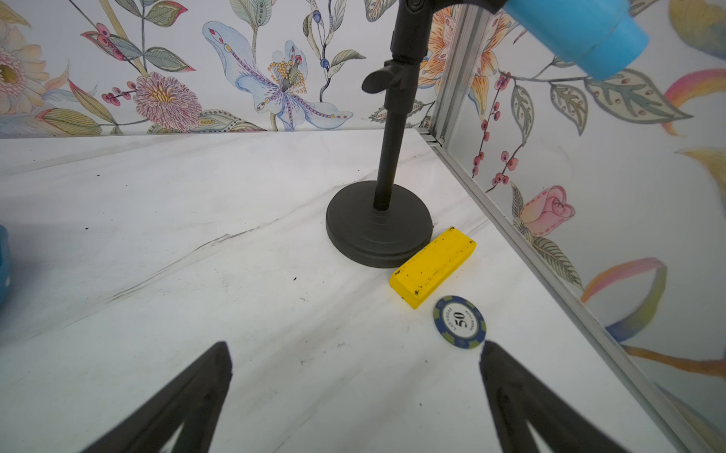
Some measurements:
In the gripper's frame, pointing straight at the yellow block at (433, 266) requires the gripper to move down.
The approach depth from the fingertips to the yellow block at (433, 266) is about 12 centimeters.
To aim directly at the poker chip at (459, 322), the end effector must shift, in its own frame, down.
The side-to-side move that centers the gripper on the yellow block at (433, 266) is 7 centimeters to the right.
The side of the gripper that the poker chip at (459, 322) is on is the right.
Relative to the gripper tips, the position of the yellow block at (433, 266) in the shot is higher.
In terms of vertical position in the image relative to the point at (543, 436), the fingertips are further up.
